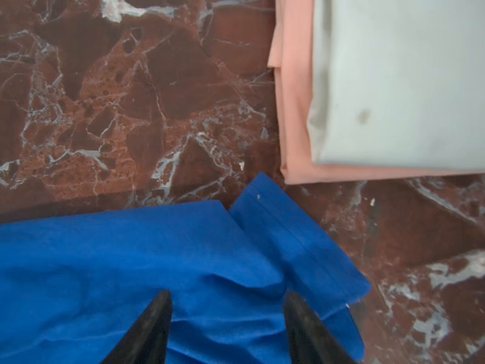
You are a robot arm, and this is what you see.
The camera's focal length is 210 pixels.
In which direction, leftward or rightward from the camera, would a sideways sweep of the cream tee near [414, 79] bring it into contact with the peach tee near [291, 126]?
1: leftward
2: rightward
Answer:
1: leftward
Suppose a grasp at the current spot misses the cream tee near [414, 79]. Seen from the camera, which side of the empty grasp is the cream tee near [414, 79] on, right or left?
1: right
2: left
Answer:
1: right
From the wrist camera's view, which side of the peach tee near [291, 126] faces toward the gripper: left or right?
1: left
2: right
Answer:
1: left
